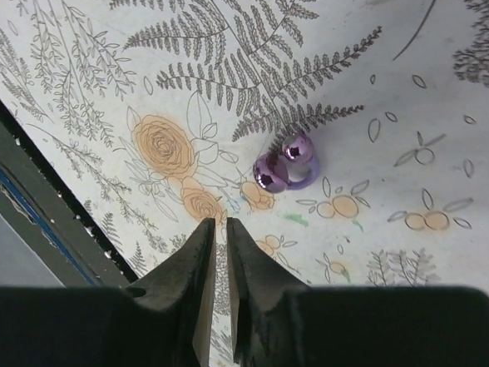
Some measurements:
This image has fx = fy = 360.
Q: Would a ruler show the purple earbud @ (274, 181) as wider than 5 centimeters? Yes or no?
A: no
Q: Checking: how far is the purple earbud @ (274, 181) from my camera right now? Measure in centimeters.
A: Roughly 15.6 centimeters.
